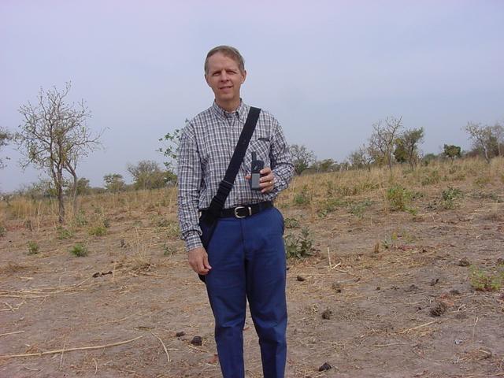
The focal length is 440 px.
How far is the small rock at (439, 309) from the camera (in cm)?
314.0
